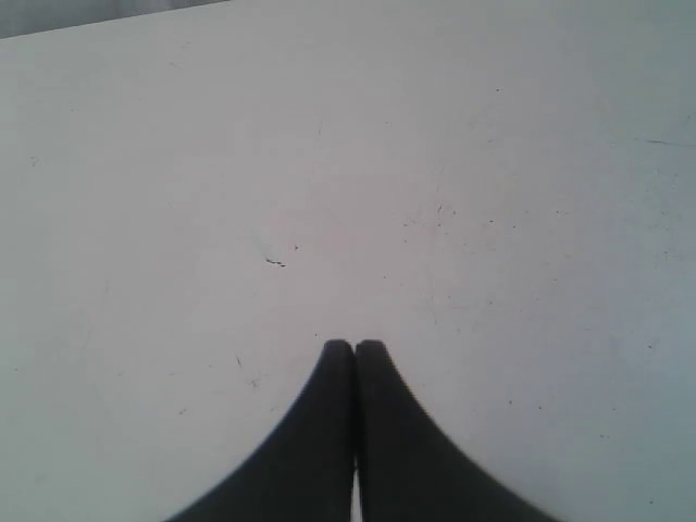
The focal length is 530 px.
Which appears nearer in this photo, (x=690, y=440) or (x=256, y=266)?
(x=690, y=440)

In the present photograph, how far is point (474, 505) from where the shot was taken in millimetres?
67

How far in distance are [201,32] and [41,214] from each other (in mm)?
295

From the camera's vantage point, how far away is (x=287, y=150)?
1.290ft

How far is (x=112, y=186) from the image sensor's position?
0.39m

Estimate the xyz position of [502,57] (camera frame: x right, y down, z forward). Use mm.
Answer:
(136, -156, 466)

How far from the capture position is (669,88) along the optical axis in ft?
1.31

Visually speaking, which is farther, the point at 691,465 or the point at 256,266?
the point at 256,266

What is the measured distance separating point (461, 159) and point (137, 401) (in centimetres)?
24.4

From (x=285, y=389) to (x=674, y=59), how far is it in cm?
40.2

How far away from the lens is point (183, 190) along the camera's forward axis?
1.220 feet

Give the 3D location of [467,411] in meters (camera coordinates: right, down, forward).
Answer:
(0.051, 0.074, 0.228)

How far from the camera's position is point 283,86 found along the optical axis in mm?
466

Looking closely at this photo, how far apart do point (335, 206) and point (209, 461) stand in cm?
16.8

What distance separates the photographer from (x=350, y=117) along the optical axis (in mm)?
418

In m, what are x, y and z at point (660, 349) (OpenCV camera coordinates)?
(0.139, 0.050, 0.240)

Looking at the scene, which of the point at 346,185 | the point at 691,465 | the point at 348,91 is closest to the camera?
the point at 691,465

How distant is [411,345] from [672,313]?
0.12 metres

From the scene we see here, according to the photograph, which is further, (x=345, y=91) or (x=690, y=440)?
(x=345, y=91)

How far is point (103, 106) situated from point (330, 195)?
0.26 m

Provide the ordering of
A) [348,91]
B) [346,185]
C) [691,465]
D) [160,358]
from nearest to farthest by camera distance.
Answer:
[691,465], [160,358], [346,185], [348,91]

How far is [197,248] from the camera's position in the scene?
0.32 metres

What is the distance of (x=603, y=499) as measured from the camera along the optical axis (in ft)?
0.65
